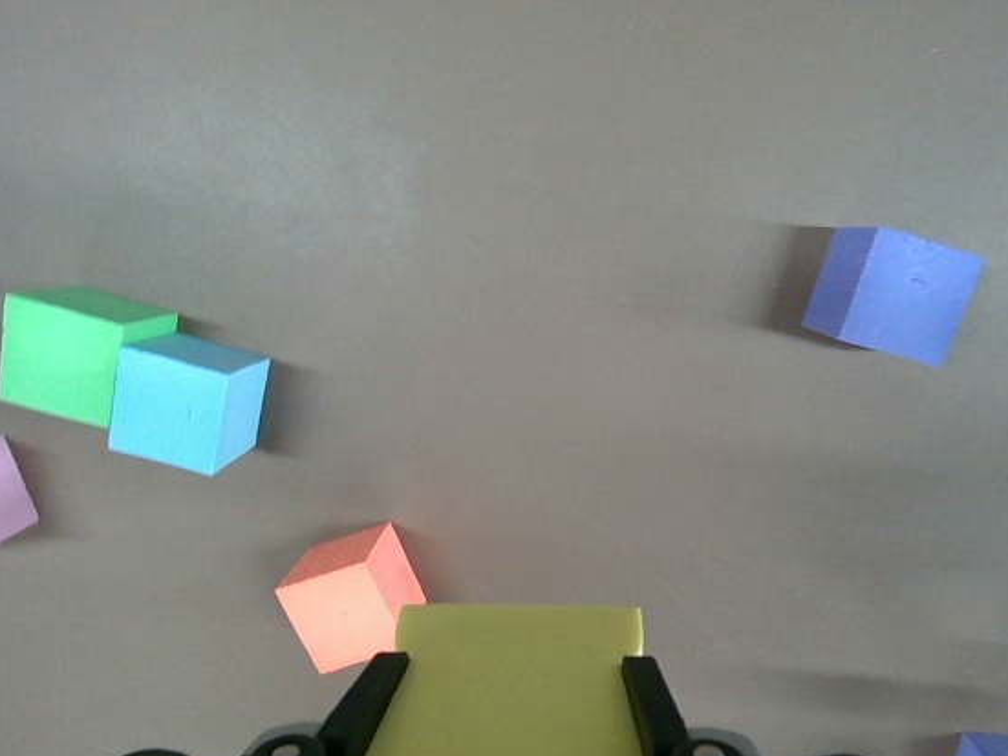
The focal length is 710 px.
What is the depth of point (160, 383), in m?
0.380
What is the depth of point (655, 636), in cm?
49.5
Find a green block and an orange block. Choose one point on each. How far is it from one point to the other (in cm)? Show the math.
Green block: pixel (61, 350), depth ≈ 37.7 cm
Orange block: pixel (346, 597), depth ≈ 41.8 cm
Difference across the image ≈ 20.0 cm
Depth difference = 41.8 - 37.7 = 4.1 cm
Distance = sqrt(difference across the image^2 + depth difference^2) = sqrt(20.0^2 + 4.1^2) = 20.4 cm
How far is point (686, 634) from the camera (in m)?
0.494
